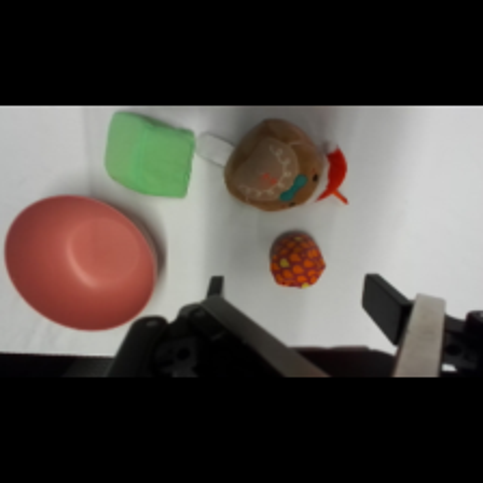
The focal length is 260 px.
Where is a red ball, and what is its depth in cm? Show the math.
Pixel: (298, 259)
Edges: (297, 231), (297, 287)
Size in pixels = 287 - 231 = 56 px
Physical size ≈ 7.2 cm
Distance = focal length * physical size / size in pixels = 260 * 7.2 / 56 = 33.4 cm
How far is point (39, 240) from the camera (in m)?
0.325
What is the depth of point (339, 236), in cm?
36.5
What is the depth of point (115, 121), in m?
0.301
